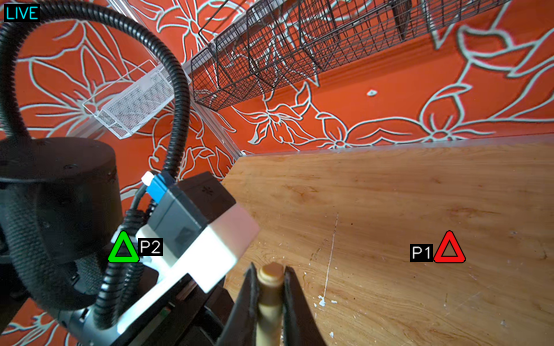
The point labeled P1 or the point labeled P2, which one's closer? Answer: The point labeled P2
